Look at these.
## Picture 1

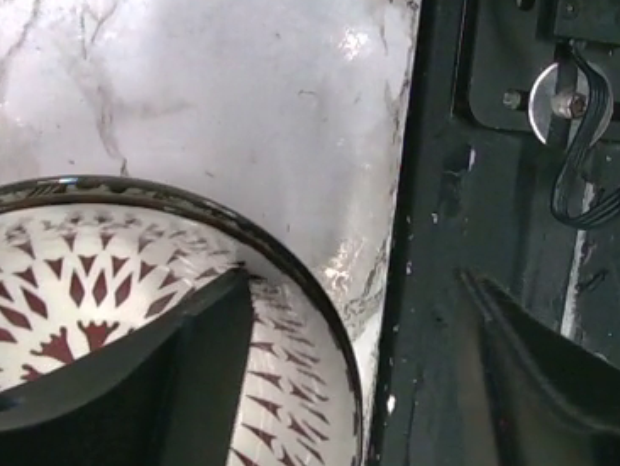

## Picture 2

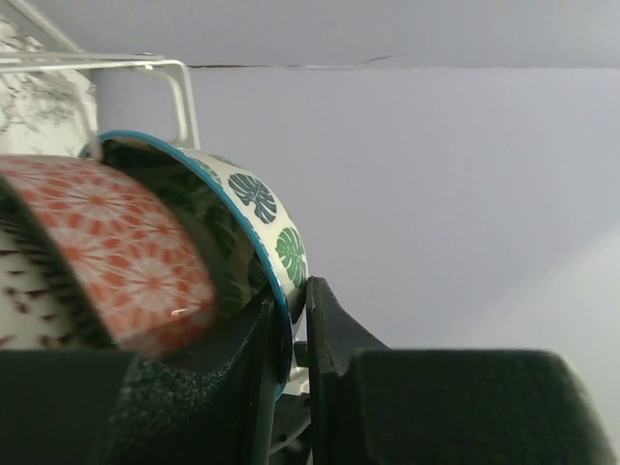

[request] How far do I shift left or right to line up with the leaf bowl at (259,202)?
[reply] 10 mm to the left.
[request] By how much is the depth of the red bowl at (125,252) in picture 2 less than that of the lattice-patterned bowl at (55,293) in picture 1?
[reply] 61 mm.
